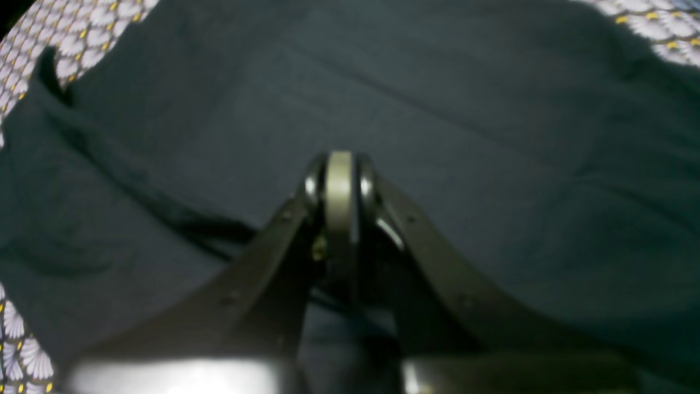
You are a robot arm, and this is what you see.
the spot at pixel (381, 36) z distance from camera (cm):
21.8
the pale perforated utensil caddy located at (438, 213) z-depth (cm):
No pale perforated utensil caddy visible.
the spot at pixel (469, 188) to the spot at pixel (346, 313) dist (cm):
9.3
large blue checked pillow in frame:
Nope.
